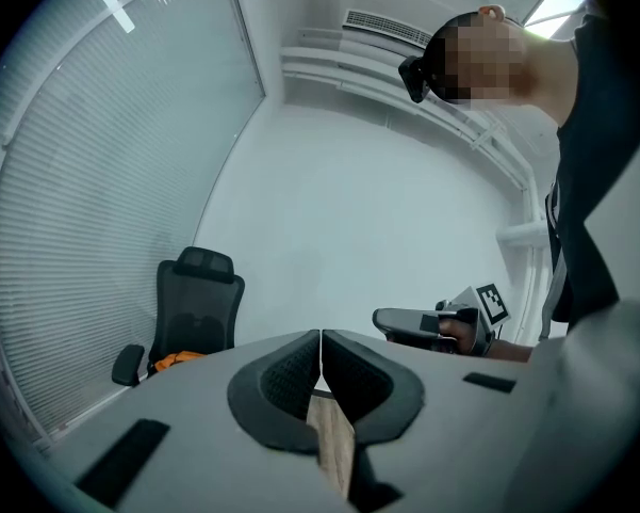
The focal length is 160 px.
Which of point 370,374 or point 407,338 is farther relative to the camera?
point 407,338

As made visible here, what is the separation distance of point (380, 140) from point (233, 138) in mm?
1349

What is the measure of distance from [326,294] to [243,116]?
5.072ft

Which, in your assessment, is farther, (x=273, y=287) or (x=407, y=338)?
(x=273, y=287)

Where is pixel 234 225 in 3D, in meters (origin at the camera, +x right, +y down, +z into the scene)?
(-0.694, -0.249, 1.205)

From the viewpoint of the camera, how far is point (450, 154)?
1377mm

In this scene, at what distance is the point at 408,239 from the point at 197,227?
1642mm

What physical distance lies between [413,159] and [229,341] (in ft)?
7.084

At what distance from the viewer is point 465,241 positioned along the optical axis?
4.247 feet

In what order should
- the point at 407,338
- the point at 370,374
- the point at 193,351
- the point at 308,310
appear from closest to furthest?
the point at 370,374
the point at 407,338
the point at 193,351
the point at 308,310

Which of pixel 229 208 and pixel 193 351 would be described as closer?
pixel 193 351

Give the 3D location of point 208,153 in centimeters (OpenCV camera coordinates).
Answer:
(-72.3, -66.2, 79.9)

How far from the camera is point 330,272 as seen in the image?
120.7cm

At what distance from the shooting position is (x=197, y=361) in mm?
59

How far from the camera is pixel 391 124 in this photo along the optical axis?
53.70 inches

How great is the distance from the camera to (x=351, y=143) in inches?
51.80

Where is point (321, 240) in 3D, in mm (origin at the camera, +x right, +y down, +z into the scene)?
(8, -123, 1226)

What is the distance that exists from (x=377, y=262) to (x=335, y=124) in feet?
4.644

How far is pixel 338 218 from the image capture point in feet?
4.092

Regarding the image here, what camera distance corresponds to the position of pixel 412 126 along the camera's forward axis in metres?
1.379

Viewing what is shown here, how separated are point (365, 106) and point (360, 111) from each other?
14.2 centimetres

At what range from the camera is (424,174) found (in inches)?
52.24

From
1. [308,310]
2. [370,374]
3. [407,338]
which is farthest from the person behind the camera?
[308,310]
